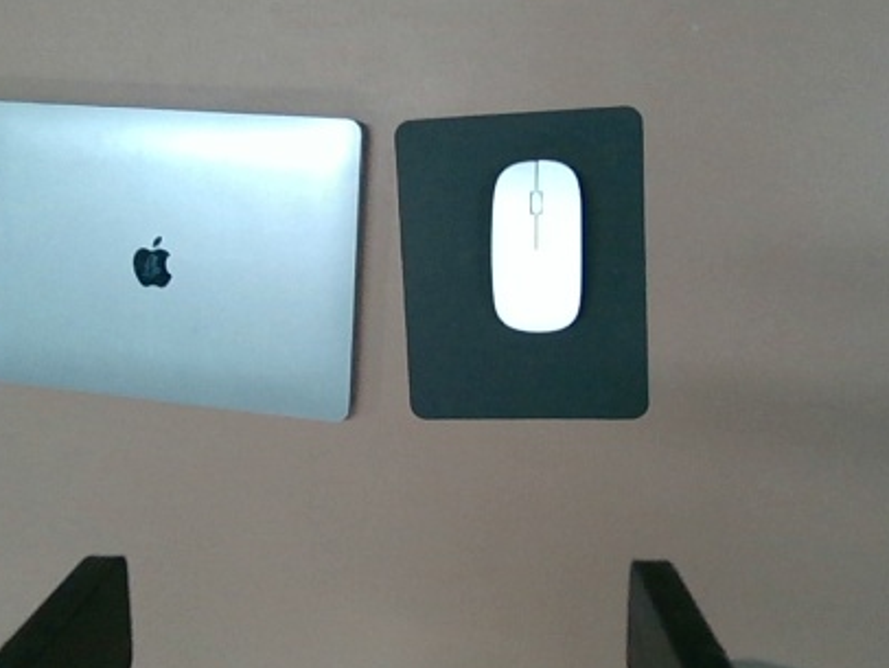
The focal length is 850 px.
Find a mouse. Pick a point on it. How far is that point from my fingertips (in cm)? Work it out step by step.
Where the fingertips would meet: pixel (378, 604), depth ≈ 16.4 cm
Mouse: pixel (535, 191), depth ≈ 55.4 cm
Forward = object depth − fingertip depth = 55.4 − 16.4 = 39.0 cm
Right of the fingertips ≈ 7.8 cm
Down from the fingertips ≈ -12.2 cm
Total distance = √(forward² + right² + down²) = √(39.0² + 7.8² + (-12.2)²) = 41.6 cm
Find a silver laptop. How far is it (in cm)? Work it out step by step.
Pixel: (165, 252)
Opposite edges: (150, 397), (164, 113)
Size in pixels = √((164 − 150)² + (397 − 113)²) = 284 px
Physical size ≈ 20.9 cm
Distance = focal length × physical size ÷ size in pixels = 850 × 20.9 ÷ 284 = 62.6 cm
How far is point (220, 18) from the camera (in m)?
0.589
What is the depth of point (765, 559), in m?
0.576
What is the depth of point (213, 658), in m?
0.660
